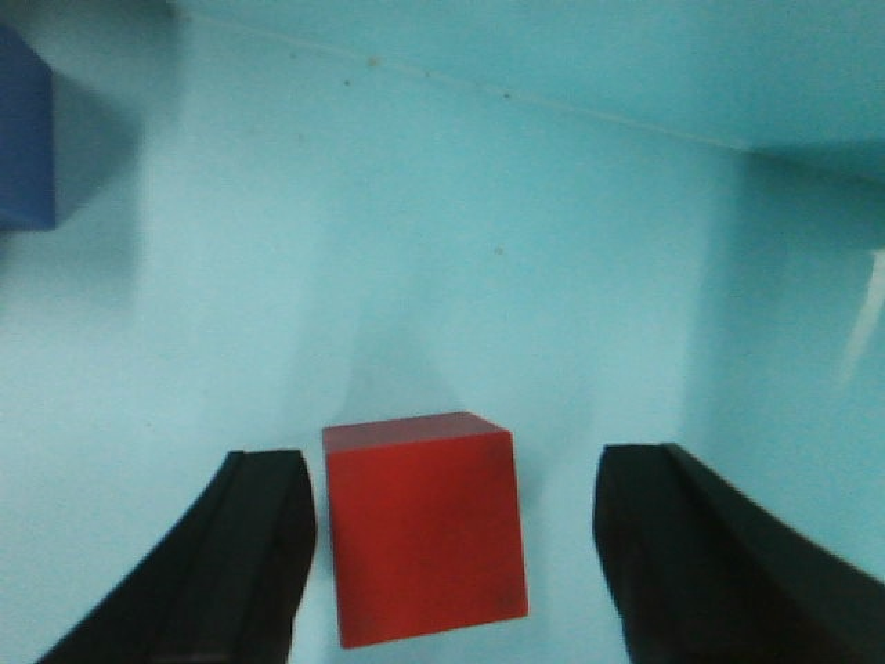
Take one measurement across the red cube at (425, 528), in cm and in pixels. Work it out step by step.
Physical span ≈ 3.6 cm
Edges: (332, 537), (521, 519)
Span in the image = √((521 − 332)² + (537 − 519)²) = 190 px
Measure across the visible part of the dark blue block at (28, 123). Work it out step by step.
Physical span ≈ 3.6 cm
Edges: (28, 44), (28, 230)
Span in the image = 230 − 44 = 186 px
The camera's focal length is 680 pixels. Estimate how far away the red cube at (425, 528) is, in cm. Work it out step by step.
Distance = focal length × physical span / span in the image = 680 × 3.6 / 190 = 12.9 cm
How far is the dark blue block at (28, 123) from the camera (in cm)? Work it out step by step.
Distance = focal length × physical span / span in the image = 680 × 3.6 / 186 = 13.2 cm
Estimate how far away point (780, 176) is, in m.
0.19
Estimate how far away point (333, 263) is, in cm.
16.4
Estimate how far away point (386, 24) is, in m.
0.14
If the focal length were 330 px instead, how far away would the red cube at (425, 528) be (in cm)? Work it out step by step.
Distance = focal length × physical span / span in the image = 330 × 3.6 / 190 = 6.3 cm
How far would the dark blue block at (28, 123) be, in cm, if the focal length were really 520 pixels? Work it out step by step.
Distance = focal length × physical span / span in the image = 520 × 3.6 / 186 = 10.1 cm
